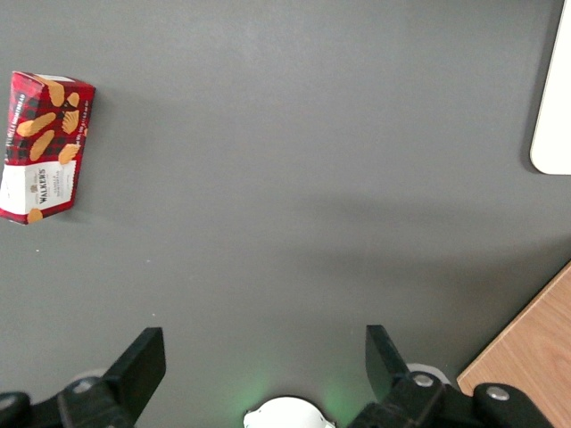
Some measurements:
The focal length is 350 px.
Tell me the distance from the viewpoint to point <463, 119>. 50.0 centimeters or so.
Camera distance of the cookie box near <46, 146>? It's 49.7 centimeters away.
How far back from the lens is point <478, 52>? 47.2 centimeters or so.
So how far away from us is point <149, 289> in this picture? It's about 64.1 centimeters away.
